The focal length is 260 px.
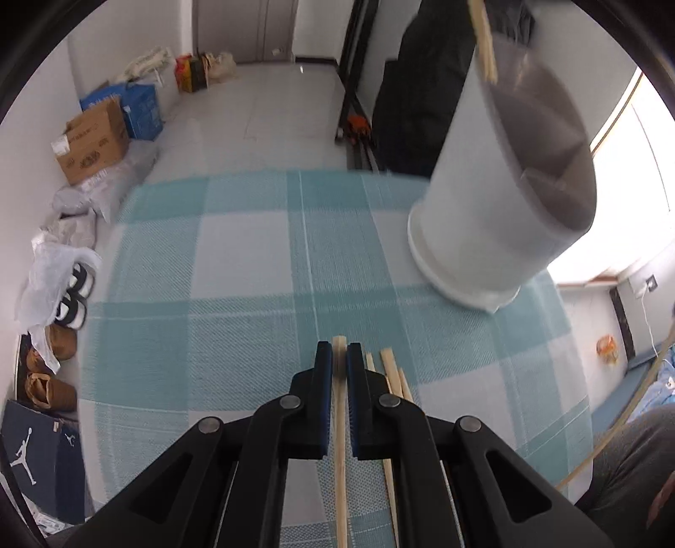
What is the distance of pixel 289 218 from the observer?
0.643 ft

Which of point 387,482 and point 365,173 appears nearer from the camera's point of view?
point 387,482

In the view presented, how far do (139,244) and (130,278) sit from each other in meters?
0.031

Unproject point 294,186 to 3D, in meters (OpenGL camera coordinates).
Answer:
(-0.037, 0.089, -0.214)

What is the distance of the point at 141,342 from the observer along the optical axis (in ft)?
0.426

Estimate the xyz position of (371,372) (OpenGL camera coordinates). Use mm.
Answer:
(13, -33, -98)

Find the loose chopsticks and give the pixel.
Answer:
(392, 379)

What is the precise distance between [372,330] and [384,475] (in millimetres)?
93

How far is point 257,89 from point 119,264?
1.587 metres

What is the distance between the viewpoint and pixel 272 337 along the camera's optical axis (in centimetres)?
15.2

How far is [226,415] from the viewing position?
0.408ft

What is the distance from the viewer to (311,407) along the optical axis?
0.079m

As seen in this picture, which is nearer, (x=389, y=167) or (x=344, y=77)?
(x=389, y=167)

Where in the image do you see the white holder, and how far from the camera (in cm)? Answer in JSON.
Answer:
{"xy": [498, 202], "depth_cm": 10.7}

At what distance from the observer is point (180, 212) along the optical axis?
0.593 feet

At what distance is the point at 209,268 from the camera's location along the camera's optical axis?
164 millimetres

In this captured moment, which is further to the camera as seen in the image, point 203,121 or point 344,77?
point 344,77

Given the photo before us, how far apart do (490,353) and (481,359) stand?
0.034 ft

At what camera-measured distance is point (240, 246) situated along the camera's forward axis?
177mm
